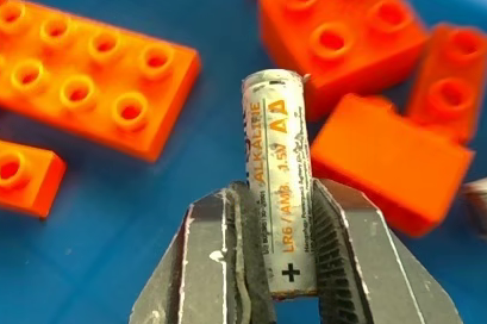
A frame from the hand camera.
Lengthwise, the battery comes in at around 2 inches.
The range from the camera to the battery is 4 inches.
